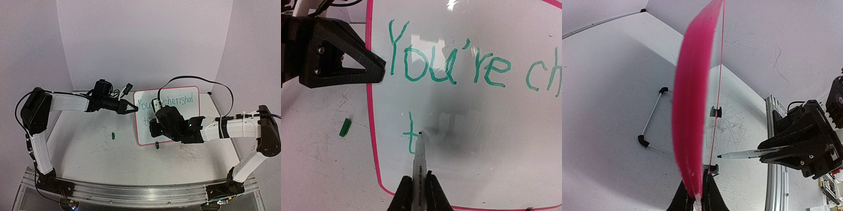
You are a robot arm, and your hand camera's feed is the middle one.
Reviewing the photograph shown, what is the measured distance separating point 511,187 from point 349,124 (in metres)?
0.322

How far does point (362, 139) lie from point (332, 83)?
18.9cm

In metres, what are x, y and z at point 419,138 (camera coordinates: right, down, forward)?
(0.001, 0.030, 0.135)

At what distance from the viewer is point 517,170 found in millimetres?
141

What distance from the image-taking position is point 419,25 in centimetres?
11.2

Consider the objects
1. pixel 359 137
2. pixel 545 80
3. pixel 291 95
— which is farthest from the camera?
pixel 291 95

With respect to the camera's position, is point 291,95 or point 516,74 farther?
point 291,95

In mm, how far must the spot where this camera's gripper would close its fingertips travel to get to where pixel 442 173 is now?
84

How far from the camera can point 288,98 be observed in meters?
0.381

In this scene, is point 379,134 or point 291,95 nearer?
point 379,134

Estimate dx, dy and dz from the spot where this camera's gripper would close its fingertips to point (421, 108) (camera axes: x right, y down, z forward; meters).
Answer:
(0.002, -0.048, 0.047)

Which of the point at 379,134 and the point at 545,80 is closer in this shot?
the point at 545,80

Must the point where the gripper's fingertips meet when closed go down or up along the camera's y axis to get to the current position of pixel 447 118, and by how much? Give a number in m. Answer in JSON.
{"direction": "up", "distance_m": 0.039}

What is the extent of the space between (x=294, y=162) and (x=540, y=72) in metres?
0.469

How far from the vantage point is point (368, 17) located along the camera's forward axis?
11.7 centimetres

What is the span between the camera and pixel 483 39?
0.104 meters

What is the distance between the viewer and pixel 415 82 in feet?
0.434

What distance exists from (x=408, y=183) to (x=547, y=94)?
0.138 metres

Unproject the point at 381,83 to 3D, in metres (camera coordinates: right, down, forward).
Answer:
(-0.035, -0.021, 0.141)

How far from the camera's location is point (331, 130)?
0.306 m

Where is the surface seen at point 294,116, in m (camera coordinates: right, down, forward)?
(-0.359, 0.033, 0.338)

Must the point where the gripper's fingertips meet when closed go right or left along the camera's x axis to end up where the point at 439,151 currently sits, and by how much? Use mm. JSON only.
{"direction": "right", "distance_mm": 21}

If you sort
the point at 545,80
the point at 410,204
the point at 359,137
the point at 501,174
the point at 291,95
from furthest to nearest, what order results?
the point at 291,95, the point at 359,137, the point at 501,174, the point at 545,80, the point at 410,204

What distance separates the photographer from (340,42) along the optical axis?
11.2 centimetres

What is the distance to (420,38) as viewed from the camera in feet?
0.381

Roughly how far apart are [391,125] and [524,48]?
0.478 feet

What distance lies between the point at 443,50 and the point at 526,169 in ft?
0.537
